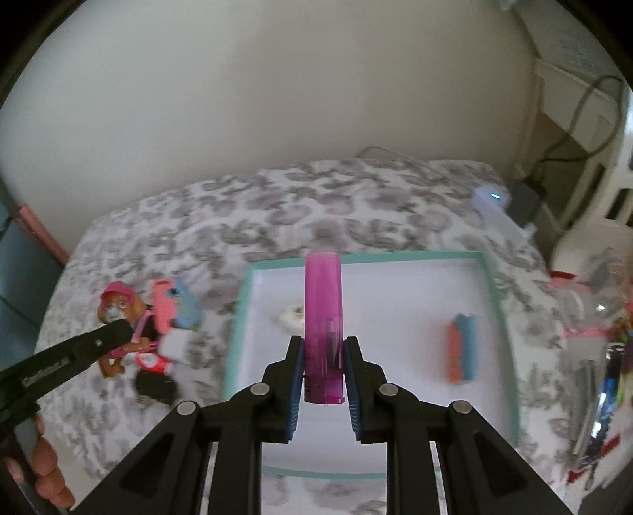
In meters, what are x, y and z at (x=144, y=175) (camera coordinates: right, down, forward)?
(-0.512, -0.300, 0.521)

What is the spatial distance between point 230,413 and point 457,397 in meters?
0.231

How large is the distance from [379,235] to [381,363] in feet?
0.564

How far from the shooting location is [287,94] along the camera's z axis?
36.9 centimetres

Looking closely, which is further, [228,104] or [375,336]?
[228,104]

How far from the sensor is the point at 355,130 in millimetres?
423

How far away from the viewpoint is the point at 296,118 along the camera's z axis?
41.1 centimetres

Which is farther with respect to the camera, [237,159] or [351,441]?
[237,159]

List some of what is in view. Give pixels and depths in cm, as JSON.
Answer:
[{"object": "magenta lighter", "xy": [323, 317], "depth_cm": 12.2}, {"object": "orange-and-blue block", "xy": [461, 348], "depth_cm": 19.4}, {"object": "tray", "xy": [490, 285], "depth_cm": 23.5}]

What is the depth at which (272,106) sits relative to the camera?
39.1 centimetres

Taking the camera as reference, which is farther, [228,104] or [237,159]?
[237,159]

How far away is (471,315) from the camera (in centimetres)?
24.3

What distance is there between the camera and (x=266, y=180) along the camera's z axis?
0.447 m

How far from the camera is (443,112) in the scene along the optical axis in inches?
13.94

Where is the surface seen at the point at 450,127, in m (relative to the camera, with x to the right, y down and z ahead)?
(0.267, -0.311, 0.376)

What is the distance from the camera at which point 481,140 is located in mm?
378

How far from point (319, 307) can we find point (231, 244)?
0.949 ft

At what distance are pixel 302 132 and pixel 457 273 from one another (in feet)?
1.304
